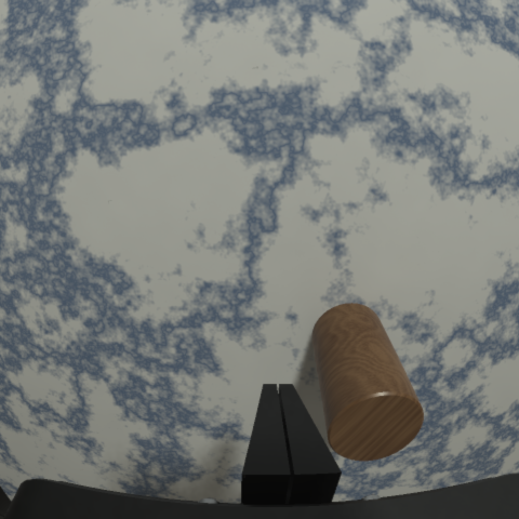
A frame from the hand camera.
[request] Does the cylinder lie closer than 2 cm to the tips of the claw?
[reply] No.
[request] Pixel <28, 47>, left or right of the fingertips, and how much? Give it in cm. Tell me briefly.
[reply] My estimate is 13.0 cm to the left.
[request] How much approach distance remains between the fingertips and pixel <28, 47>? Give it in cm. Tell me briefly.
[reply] 9.5 cm ahead.
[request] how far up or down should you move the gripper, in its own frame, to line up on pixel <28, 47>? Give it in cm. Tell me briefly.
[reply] 13.0 cm up in the wrist view.
